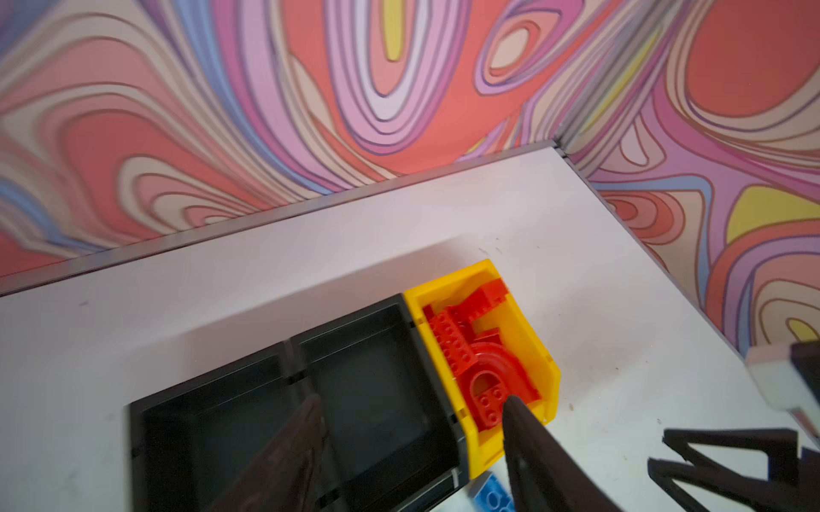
Would a small leftward shift of the gripper, as seen by the wrist camera, take it toward or away from the blue brick near <488, 489>?
away from
Which direction in the picture, left or right, would the blue brick near <488, 489> travel if it were pushed directly away from the gripper?
right
